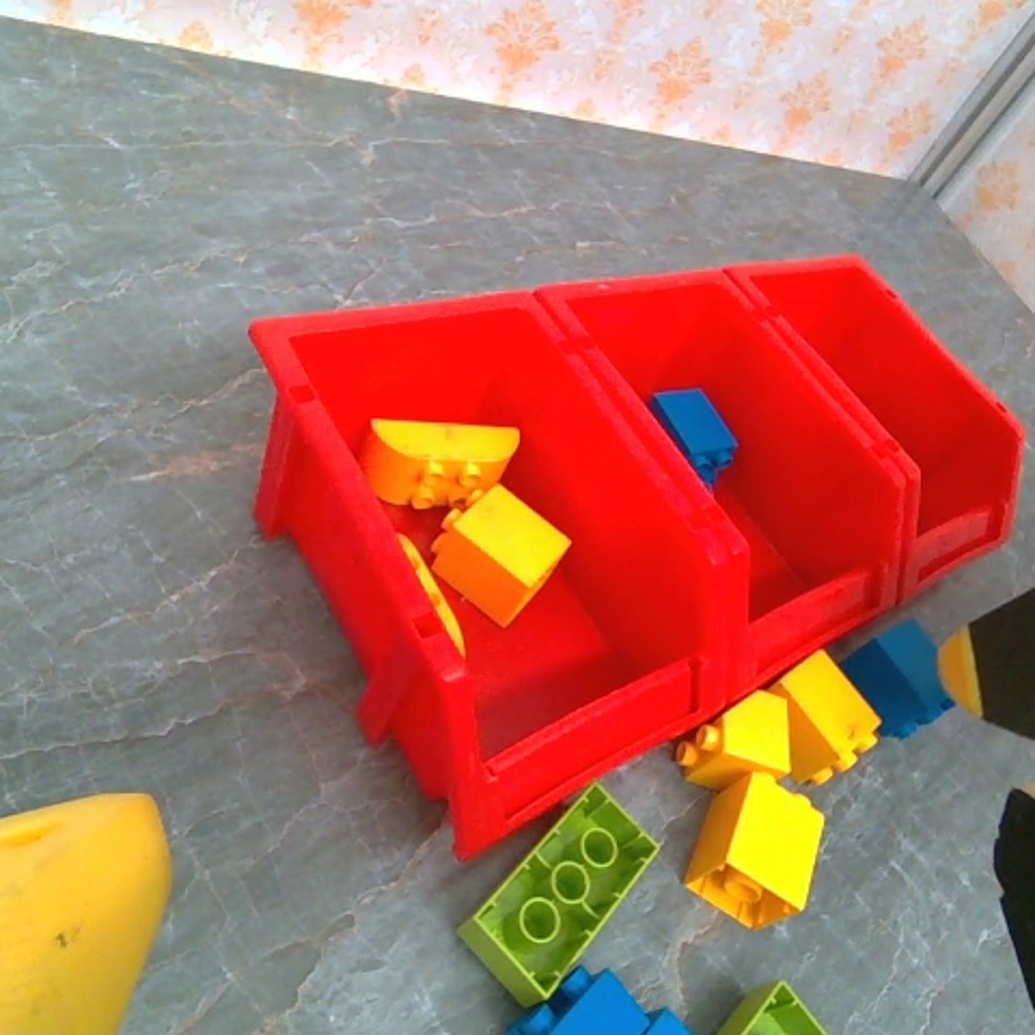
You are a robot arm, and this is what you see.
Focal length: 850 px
**Quick one: tapping the orange-yellow brick located at [837, 723] to move it nearer the green brick located at [529, 932]. right or left side, as seen in the image?**
Right

**To keep a tool well away from the green brick located at [529, 932], on which side of the blue lego located at [688, 415] should it wait, left or right in the image?**
Right

**Starting at the middle of the photo, does the path to the blue lego located at [688, 415] head towards or away from the right border?**
Towards

